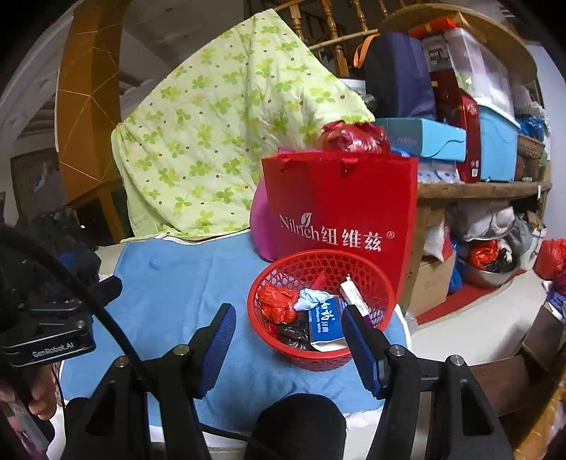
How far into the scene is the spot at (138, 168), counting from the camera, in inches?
39.6 inches.
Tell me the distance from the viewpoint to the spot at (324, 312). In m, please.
Close to 0.344 metres.
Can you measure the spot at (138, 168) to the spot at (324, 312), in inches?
About 50.8 inches.
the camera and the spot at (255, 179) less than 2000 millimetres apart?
Yes
